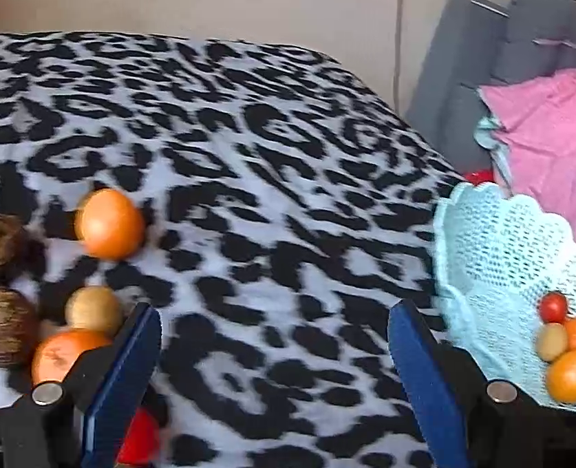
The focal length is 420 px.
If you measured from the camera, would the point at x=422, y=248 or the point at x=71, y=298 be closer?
point at x=71, y=298
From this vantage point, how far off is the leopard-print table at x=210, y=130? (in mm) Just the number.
343
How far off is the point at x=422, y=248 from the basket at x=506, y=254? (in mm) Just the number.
77
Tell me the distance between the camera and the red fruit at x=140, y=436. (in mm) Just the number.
148
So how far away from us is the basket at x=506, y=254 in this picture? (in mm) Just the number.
317
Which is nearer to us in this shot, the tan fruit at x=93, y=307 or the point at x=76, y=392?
point at x=76, y=392
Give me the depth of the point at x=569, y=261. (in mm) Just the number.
308
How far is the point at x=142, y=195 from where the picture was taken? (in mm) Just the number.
266
